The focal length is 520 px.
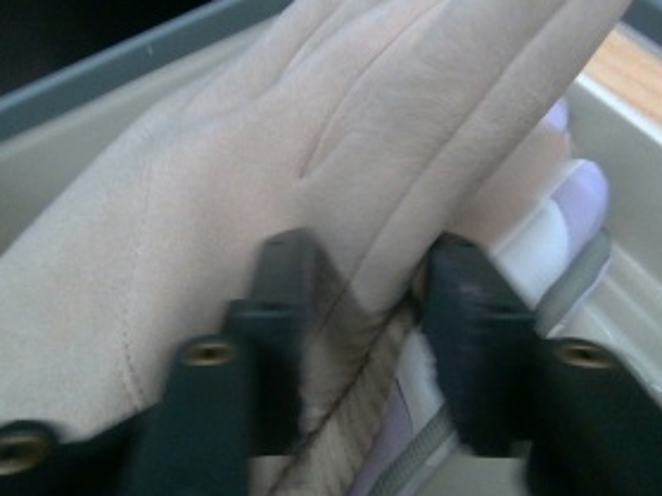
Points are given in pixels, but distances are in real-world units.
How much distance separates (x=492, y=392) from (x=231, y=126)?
0.07 meters

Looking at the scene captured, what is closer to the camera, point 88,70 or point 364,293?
point 364,293

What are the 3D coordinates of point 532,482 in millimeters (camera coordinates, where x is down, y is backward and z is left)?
(33, -72, -28)

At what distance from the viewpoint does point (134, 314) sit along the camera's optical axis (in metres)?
0.09

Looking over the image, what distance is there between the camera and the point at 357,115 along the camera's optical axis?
0.316 ft

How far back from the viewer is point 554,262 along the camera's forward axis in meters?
0.15

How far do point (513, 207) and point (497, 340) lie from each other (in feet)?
0.23

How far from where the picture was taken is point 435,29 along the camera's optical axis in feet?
0.31

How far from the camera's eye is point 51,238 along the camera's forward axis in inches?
3.84

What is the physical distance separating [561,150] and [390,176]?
86 millimetres

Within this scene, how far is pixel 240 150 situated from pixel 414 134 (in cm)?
3.4

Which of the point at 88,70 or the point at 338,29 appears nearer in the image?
the point at 338,29

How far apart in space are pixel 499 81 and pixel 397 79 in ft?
0.06

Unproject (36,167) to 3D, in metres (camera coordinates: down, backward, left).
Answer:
(-0.027, -0.168, 0.098)

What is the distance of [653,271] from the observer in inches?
7.24

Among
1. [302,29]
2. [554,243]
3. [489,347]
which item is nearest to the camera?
[489,347]

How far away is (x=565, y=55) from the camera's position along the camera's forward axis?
0.09 metres

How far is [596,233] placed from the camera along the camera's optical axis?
0.18m

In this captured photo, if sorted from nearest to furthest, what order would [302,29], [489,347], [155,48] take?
1. [489,347]
2. [302,29]
3. [155,48]

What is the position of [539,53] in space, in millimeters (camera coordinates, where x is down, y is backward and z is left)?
(-34, -90, -36)

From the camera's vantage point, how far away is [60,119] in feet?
0.54

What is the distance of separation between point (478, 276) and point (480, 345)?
14 millimetres

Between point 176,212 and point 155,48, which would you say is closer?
point 176,212
